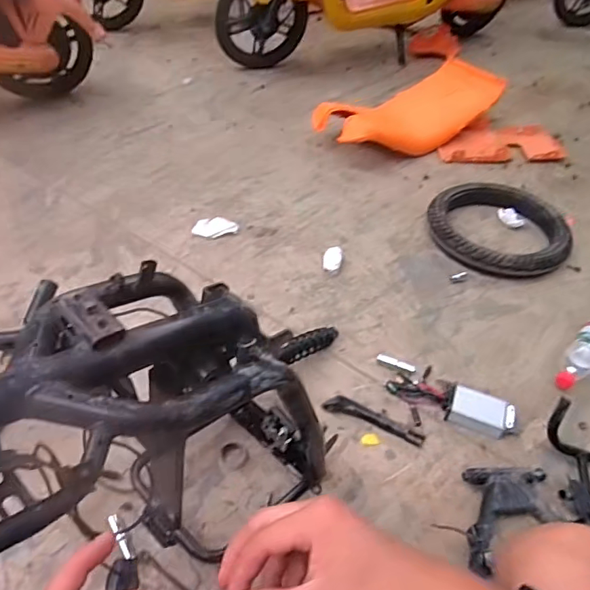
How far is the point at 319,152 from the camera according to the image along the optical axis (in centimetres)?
157.0

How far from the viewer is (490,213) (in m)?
1.380

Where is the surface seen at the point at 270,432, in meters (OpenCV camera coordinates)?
(-0.044, 0.243, 0.897)

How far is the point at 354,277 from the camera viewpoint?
4.014 feet

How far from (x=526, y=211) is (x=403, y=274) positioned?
0.391m

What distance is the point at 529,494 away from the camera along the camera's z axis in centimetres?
84.4

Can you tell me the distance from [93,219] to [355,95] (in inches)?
42.24

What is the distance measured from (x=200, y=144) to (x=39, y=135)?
517 mm

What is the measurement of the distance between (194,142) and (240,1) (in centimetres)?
63.6

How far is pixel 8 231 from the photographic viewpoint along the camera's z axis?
1.299 m

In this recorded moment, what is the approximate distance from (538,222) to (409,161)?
0.435 meters

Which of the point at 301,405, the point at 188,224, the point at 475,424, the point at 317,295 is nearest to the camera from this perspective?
the point at 301,405

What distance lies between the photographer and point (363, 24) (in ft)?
5.839

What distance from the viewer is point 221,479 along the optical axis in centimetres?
87.3

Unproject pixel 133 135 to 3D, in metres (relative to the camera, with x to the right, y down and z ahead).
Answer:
(-0.520, -0.513, 1.635)

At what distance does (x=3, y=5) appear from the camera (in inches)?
57.90

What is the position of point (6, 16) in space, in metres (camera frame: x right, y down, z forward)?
(-0.846, -0.816, 1.486)

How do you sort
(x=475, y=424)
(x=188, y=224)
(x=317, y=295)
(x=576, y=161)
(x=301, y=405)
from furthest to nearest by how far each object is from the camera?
(x=576, y=161)
(x=188, y=224)
(x=317, y=295)
(x=475, y=424)
(x=301, y=405)

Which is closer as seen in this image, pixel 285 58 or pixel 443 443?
pixel 443 443

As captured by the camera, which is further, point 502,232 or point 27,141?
point 27,141

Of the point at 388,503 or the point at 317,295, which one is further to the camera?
the point at 317,295

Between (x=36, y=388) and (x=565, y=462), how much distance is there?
88.5 cm

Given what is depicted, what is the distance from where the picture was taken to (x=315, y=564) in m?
0.307
